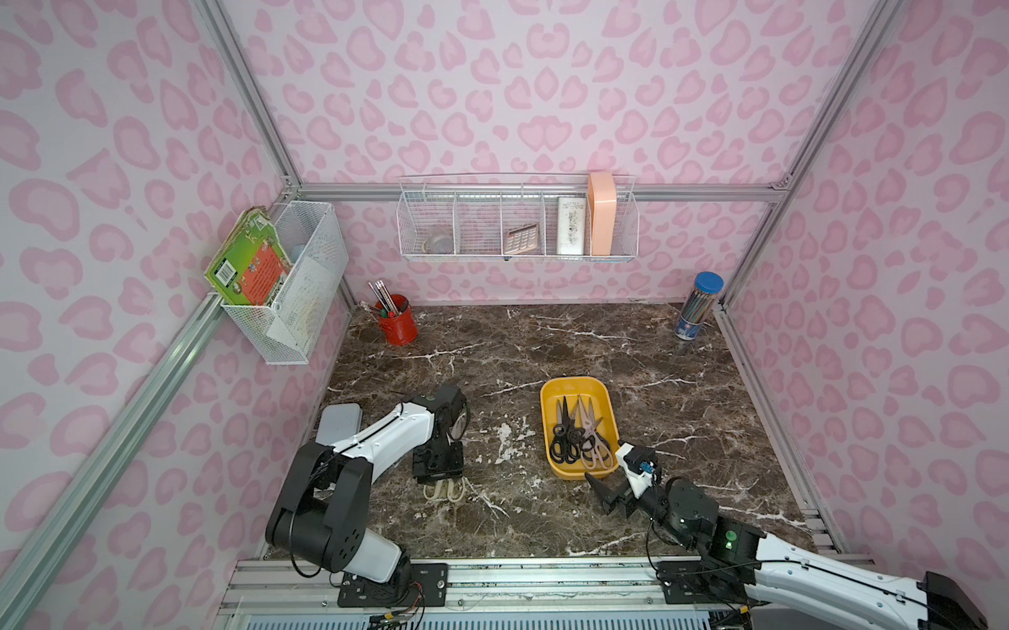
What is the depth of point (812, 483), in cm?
91.7
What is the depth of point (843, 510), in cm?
84.7
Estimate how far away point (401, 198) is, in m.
0.93
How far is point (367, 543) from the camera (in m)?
0.55
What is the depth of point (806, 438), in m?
0.95
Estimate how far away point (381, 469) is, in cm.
53.0
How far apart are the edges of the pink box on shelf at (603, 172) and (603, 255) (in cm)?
18.3
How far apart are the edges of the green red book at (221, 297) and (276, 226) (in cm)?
18.3
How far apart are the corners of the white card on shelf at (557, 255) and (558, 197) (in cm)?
13.6
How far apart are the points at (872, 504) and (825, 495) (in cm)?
11.5
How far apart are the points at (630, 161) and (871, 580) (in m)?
0.87
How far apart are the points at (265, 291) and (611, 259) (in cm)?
75.6
